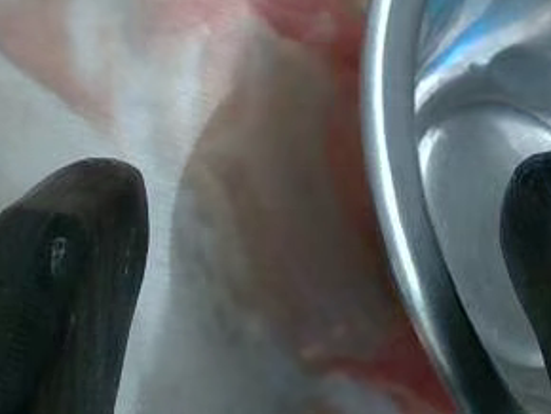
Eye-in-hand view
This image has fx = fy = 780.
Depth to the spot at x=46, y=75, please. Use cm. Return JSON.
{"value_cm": 12.3}

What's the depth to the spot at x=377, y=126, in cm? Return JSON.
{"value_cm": 10.4}

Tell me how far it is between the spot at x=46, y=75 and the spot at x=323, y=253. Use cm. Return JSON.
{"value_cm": 5.5}

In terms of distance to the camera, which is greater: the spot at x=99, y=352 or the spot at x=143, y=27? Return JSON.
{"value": "spot at x=143, y=27"}

